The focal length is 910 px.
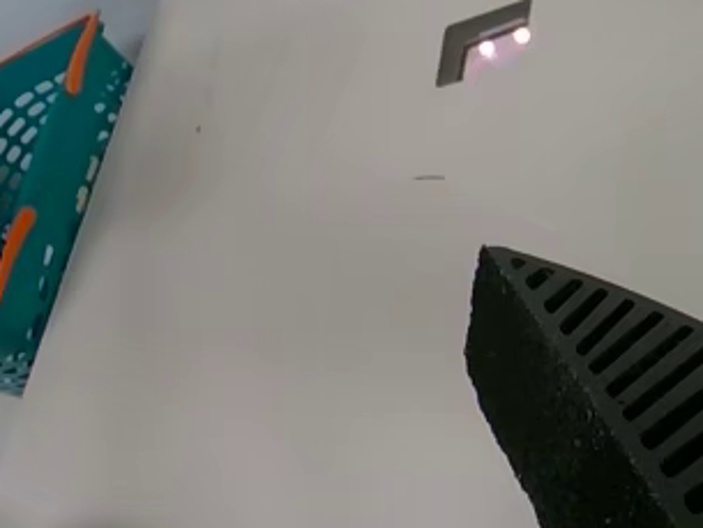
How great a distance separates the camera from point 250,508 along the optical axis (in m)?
0.539

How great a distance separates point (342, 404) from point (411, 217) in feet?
0.405

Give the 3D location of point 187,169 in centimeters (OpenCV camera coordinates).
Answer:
(-13.7, -7.8, 74.4)

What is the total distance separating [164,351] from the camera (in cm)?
65.5

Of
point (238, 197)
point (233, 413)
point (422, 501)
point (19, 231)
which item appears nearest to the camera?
point (422, 501)

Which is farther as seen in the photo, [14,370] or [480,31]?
[14,370]

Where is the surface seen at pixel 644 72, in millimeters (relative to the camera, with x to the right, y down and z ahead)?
(156, -103, 516)

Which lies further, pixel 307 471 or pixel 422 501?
pixel 307 471

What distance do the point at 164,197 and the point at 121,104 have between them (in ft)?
0.572

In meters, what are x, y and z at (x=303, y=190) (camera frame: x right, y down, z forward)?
(-0.036, -0.052, 0.644)

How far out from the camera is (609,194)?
0.493m

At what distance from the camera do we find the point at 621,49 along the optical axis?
1.743 ft

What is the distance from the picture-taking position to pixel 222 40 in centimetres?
80.2

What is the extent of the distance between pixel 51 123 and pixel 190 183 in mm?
160

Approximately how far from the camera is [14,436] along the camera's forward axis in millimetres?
717

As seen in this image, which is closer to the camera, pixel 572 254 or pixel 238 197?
pixel 572 254

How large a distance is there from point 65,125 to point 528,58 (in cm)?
43.5

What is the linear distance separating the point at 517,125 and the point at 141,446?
328mm

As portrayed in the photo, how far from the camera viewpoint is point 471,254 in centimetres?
52.9

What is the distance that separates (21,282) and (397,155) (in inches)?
14.07

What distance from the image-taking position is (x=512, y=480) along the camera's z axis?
17.76 inches

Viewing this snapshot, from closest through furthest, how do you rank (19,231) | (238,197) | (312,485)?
(312,485) → (238,197) → (19,231)

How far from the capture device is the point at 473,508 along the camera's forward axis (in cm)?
45.6
